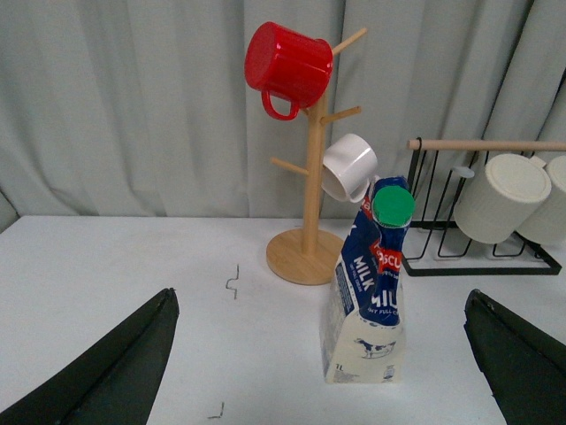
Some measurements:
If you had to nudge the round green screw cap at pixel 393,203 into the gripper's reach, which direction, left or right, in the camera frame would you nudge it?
left

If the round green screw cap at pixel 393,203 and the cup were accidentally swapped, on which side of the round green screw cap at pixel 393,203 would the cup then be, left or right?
right

